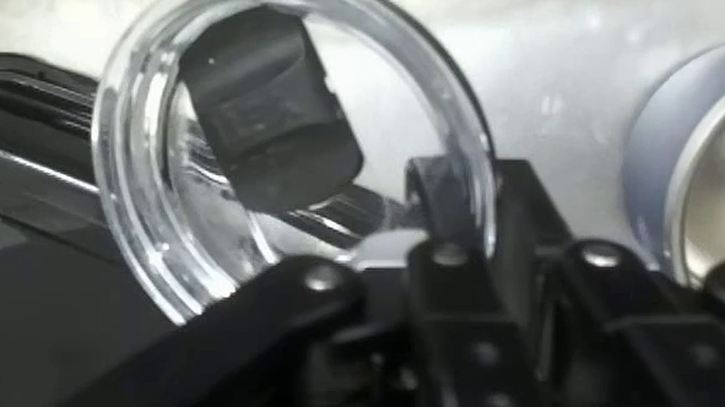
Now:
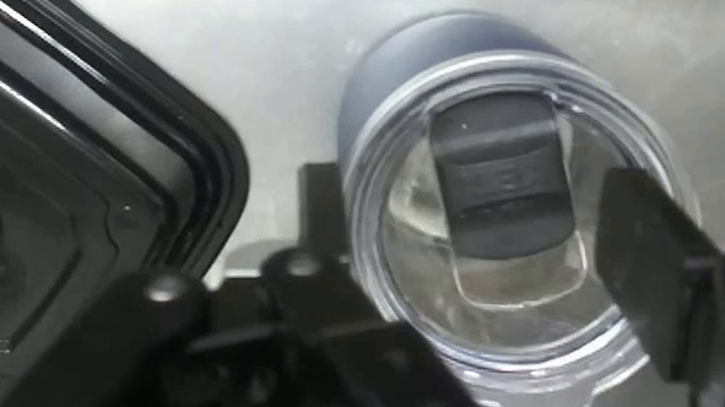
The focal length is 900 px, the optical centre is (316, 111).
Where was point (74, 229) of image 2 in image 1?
hidden
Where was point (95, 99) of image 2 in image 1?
[293, 226]
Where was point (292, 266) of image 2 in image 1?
on the gripper
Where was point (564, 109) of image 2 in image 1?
moved
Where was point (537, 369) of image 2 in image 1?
out of view
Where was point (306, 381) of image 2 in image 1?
on the gripper
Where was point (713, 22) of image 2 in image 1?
out of view
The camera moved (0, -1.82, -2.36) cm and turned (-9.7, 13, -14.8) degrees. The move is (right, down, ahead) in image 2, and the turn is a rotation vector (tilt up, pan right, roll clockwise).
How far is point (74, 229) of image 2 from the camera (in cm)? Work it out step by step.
Same point in image 1: hidden, so can't triangulate
Estimated depth ≈ 29.1 cm
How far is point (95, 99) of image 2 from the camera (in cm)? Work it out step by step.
Same point in image 1: (293, 226)
Lens distortion: small
Corrected for the turn = (293, 226) rotated by (9.7, -13, 14.8) degrees = (77, 38)
Parallax in y = 38 − 99 = -61 px
Pixels from centre = 38 − 111 = -73 px
Depth = (focal length × move down − pixels from centre × move ahead) ÷ parallax = (900 × (-1.82) − (-73) × (-2.36)) ÷ (-61) = (-1638 − 172.28) ÷ (-61) = -1810.28 ÷ (-61) = 29.7 cm
